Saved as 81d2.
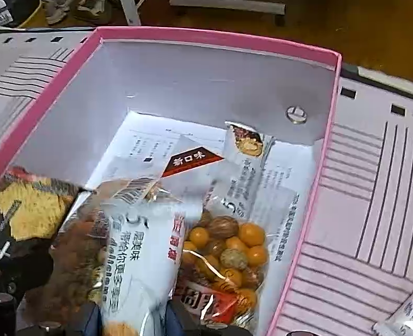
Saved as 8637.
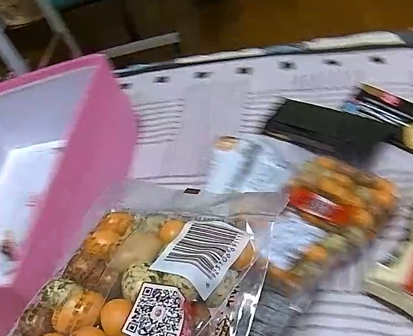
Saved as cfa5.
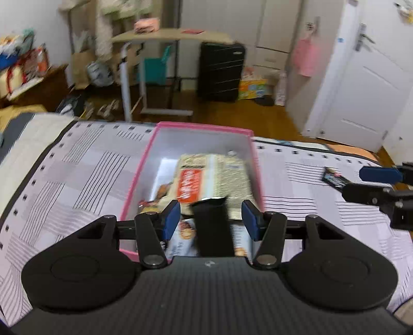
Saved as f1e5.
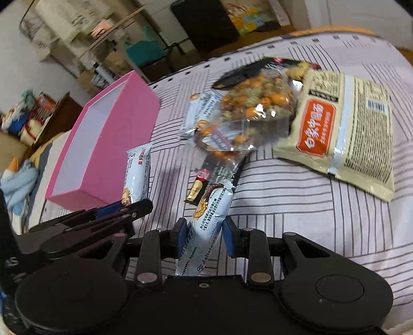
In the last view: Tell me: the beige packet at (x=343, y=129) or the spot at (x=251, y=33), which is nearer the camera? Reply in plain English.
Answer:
Closer: the beige packet at (x=343, y=129)
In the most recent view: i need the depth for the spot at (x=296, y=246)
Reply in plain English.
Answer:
Estimated at 7.7 centimeters.
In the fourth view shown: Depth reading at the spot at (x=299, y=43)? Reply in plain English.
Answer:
It's about 30.0 centimeters away.
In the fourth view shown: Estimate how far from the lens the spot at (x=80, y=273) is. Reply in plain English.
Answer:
Somewhere near 5.2 centimeters.
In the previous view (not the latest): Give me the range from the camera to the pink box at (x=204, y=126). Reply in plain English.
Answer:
Roughly 40.3 centimeters.
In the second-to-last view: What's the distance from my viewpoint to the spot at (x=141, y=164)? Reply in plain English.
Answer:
It's roughly 31.2 centimeters from the lens.
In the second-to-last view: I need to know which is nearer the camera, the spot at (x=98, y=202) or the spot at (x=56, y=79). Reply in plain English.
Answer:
It's the spot at (x=98, y=202).
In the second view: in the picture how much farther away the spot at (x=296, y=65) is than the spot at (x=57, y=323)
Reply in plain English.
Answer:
Just about 39.9 centimeters.
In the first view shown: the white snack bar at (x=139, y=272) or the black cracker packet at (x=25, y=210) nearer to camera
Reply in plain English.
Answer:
The white snack bar, it seems.
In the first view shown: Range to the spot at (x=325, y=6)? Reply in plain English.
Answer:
Estimated at 122.7 centimeters.
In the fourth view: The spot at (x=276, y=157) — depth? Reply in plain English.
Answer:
Its depth is about 22.7 centimeters.
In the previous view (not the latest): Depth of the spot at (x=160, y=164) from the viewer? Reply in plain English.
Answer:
Around 44.8 centimeters.
